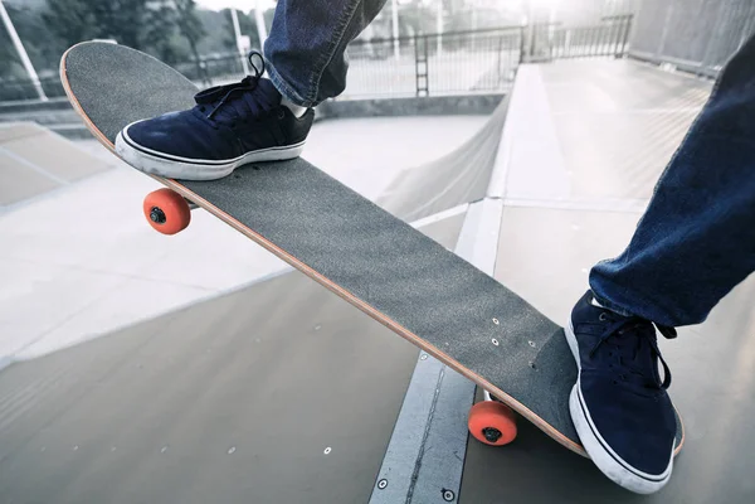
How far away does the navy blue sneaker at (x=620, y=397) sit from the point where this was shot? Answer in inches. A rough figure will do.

17 in

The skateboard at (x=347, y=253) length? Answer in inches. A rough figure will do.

36 in

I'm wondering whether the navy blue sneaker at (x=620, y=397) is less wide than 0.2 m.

yes

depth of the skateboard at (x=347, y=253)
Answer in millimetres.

572 mm

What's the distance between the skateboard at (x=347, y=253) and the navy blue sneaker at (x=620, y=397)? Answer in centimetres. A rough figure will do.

33 cm

